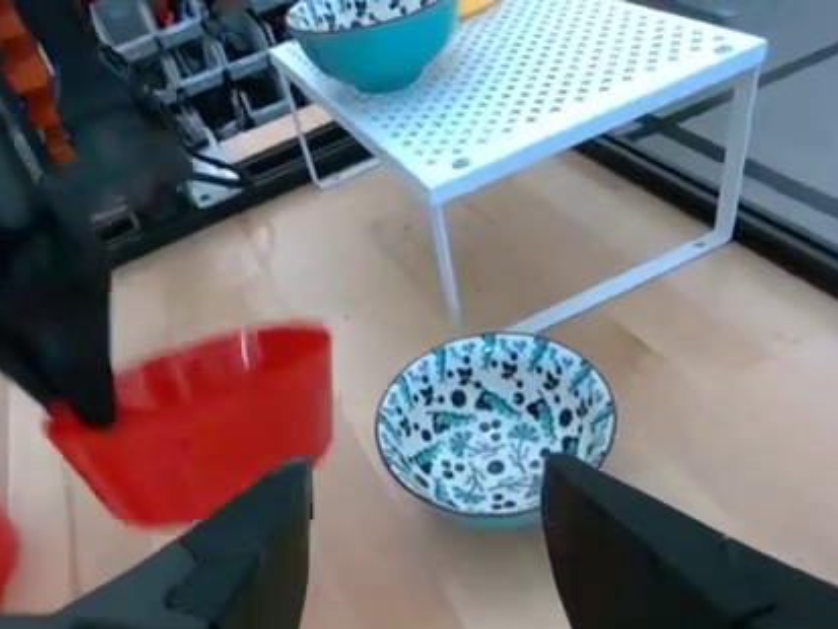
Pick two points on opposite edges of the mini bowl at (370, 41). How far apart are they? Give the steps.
Real size ≈ 9.0 cm
Edges: (301, 46), (445, 46)
Apparent size = 445 - 301 = 144 px
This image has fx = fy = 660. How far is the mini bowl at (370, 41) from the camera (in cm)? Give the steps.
Depth = focal length × real size / apparent size = 660 × 9.0 / 144 = 41.2 cm
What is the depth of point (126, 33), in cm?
206.7
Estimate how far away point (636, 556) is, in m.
0.075
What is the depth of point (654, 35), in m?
0.403
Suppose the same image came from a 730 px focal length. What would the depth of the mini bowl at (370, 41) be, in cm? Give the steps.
Depth = focal length × real size / apparent size = 730 × 9.0 / 144 = 45.6 cm
